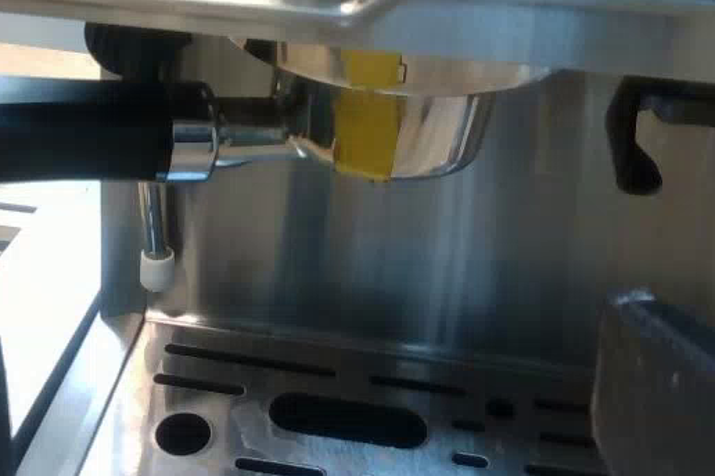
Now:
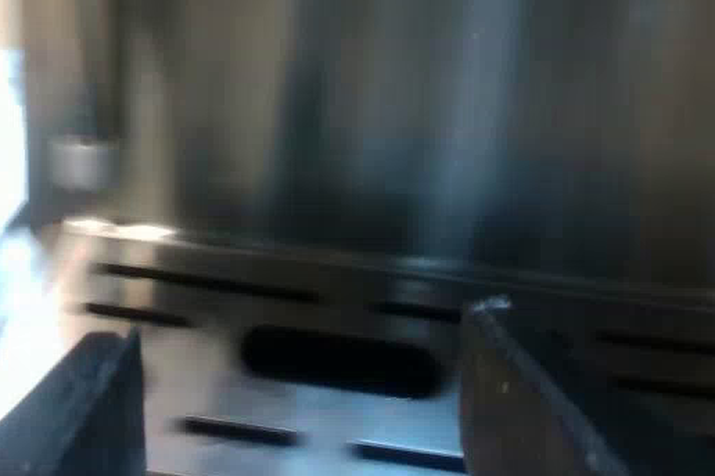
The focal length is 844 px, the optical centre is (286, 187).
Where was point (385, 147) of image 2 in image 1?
[381, 259]
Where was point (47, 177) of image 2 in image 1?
[123, 277]
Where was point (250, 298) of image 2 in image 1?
[279, 372]
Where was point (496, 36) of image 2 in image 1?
[461, 183]
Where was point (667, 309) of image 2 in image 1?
[594, 384]
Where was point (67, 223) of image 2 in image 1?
[136, 312]
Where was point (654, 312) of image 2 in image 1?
[584, 386]
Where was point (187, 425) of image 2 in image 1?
[237, 467]
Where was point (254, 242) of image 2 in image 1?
[280, 329]
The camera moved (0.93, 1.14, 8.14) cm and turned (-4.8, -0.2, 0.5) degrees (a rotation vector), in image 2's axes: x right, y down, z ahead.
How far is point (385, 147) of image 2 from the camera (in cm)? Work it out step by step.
In image 1: (381, 259)
Lens distortion: small
Without the rotation = (381, 259) rotated by (4.8, 0.2, -0.5) degrees = (384, 187)
Parallax in y = 187 - 147 = 40 px
Pixels from centre = 187 - 187 = 0 px
Depth = (focal length * move down - pixels from centre * move ahead) / parallax = (844 * 1.14 - 0 * 8.14) / 40 = (962.16 - 0) / 40 = 962.16 / 40 = 24.1 cm
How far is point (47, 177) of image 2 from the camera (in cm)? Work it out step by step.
In image 1: (123, 277)
Lens distortion: small
Without the rotation = (123, 277) rotated by (4.8, 0.2, -0.5) degrees = (127, 207)
Parallax in x = 127 - 47 = 80 px
Pixels from centre = 127 - 286 = -159 px
Depth = (focal length * move right - pixels from centre * move ahead) / parallax = (844 * 0.93 - (-159) * 8.14) / 80 = (784.92 - (-1294.26)) / 80 = 2079.18 / 80 = 26.0 cm
